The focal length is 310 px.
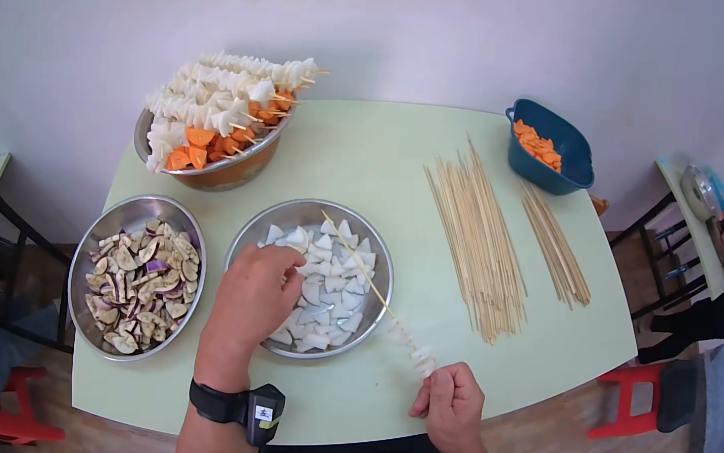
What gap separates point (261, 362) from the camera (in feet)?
1.09

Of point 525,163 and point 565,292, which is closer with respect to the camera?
point 565,292

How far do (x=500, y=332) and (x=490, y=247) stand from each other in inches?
5.27

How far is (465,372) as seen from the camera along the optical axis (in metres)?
0.30

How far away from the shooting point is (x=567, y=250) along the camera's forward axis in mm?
480

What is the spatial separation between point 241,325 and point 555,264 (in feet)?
1.63

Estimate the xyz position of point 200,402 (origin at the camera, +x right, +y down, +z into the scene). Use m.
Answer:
(-0.160, 0.175, 0.243)

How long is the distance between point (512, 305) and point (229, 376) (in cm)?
39.2

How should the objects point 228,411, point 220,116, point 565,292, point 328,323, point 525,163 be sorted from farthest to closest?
point 525,163
point 565,292
point 328,323
point 220,116
point 228,411

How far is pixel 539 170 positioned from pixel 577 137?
0.17 meters

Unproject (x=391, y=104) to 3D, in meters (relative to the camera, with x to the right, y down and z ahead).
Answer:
(0.055, -0.227, 0.546)

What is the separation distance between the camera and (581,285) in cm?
44.4

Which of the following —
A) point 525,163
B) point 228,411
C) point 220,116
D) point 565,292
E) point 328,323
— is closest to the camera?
point 228,411

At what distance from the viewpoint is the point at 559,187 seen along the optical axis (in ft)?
1.65

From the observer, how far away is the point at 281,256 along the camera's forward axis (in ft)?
1.04

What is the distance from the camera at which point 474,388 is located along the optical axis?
28.6 cm

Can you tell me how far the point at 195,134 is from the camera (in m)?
0.32

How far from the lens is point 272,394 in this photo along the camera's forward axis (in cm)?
26.3

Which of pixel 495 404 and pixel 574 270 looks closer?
pixel 495 404

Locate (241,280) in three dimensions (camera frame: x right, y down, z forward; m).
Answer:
(-0.116, 0.052, 0.283)

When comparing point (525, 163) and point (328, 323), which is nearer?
point (328, 323)

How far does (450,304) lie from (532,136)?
1.290ft

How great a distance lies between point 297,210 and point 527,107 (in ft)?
1.73
